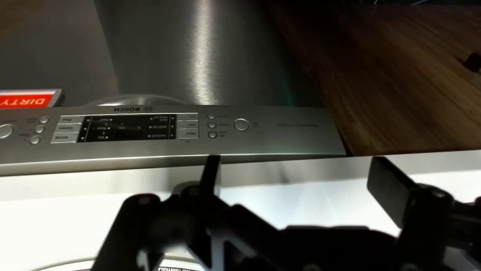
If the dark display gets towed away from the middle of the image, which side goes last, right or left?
Right.
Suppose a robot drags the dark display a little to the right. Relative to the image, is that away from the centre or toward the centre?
Toward the centre.
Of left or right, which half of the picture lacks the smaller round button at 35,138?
Right.
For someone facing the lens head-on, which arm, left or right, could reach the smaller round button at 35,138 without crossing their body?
Right.
